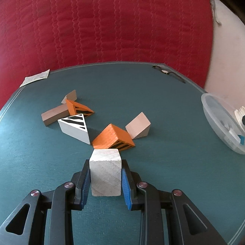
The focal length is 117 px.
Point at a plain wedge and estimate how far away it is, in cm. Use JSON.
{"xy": [137, 125], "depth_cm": 18.0}
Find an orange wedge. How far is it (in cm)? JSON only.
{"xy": [113, 137], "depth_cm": 14.9}
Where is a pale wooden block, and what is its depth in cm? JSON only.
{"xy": [105, 171], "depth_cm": 10.3}
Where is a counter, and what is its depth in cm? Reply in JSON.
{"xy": [12, 169], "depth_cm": 13.9}
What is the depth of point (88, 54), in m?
0.475
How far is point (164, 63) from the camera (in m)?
0.551
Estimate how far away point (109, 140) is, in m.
0.152
